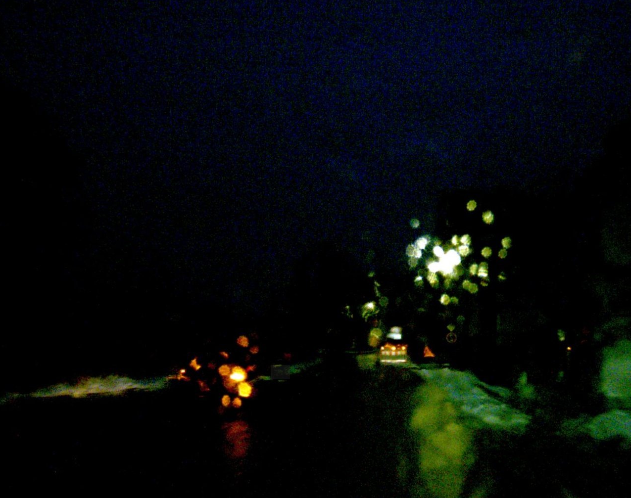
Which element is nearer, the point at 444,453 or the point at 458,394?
the point at 444,453

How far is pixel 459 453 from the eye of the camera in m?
6.33

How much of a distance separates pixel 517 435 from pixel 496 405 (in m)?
3.22

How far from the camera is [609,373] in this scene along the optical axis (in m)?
8.91

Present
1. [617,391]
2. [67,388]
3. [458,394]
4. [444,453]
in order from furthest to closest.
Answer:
1. [67,388]
2. [458,394]
3. [617,391]
4. [444,453]

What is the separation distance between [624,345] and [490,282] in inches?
942

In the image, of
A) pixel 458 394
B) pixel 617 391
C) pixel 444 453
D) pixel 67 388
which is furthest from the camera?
pixel 67 388

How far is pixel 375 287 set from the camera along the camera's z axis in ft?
125

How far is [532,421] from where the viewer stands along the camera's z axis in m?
8.71

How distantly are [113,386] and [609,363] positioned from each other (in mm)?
21681

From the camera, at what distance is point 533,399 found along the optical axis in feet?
40.2

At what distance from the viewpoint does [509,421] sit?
864cm

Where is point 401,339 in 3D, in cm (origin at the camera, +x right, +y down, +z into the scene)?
(684, 692, 3754)

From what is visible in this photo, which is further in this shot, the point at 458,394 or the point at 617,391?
the point at 458,394

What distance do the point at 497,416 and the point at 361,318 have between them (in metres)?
29.3

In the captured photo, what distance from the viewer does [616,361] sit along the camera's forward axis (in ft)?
29.5

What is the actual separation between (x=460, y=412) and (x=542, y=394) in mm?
4834

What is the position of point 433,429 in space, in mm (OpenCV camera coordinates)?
(2173, 3234, 8302)

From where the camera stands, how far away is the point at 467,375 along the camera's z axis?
69.2 feet

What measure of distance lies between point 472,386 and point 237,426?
9.26 metres

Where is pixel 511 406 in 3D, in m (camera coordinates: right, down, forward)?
(4.76, 3.67, 10.71)

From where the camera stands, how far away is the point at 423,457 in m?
6.40
